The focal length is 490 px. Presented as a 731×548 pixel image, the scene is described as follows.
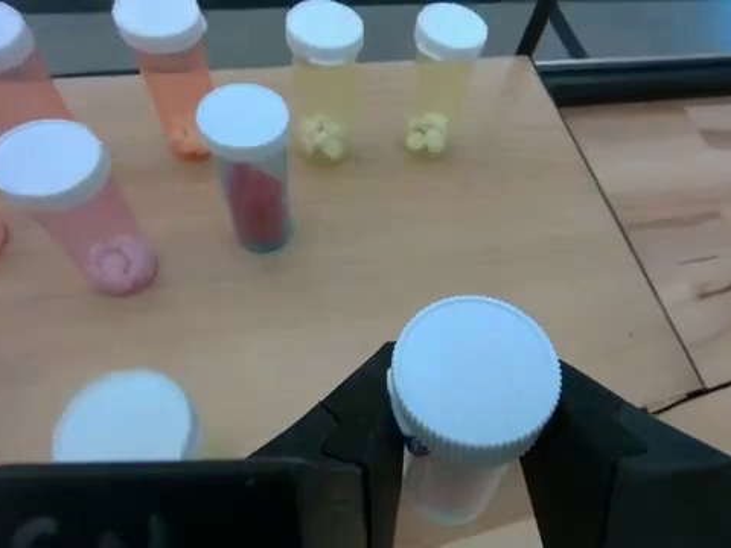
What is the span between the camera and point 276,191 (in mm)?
171

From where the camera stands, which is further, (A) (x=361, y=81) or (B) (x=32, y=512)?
(A) (x=361, y=81)

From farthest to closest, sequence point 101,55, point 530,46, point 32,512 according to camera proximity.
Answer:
point 101,55 > point 530,46 > point 32,512

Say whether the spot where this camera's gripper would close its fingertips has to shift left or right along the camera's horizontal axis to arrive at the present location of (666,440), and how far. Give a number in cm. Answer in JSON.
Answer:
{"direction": "right", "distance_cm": 1.9}

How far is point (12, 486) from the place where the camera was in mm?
38

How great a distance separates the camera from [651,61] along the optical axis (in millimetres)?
327

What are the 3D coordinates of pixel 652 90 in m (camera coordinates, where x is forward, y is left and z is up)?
(0.326, -0.200, 0.128)

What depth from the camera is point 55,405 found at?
6.51 inches

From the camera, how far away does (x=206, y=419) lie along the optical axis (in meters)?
0.17

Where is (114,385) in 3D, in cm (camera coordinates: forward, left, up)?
(10.9, 5.3, -2.4)

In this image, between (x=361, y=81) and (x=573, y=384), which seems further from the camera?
(x=361, y=81)

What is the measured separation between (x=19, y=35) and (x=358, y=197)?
0.12 m

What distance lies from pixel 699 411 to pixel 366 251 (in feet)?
0.60

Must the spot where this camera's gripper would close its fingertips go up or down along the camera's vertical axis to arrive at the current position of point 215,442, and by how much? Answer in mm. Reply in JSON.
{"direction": "down", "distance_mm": 34}

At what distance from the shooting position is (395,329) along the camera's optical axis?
0.614 feet

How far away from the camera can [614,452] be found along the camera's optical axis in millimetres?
58

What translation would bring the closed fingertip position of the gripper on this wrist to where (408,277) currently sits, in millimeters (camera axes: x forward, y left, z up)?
(90, 2, 19)

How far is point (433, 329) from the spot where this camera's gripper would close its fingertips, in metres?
0.03

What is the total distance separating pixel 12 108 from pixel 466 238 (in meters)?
0.17

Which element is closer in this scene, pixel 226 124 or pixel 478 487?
pixel 478 487

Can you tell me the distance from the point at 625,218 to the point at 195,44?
9.53 inches

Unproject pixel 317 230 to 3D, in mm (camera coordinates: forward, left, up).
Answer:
(205, 19, 18)

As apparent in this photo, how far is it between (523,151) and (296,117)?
0.11 m

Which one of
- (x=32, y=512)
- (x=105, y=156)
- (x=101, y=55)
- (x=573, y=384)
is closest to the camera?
(x=32, y=512)

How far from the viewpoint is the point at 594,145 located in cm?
30.8

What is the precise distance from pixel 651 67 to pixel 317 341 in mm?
305

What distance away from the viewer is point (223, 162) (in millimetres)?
152
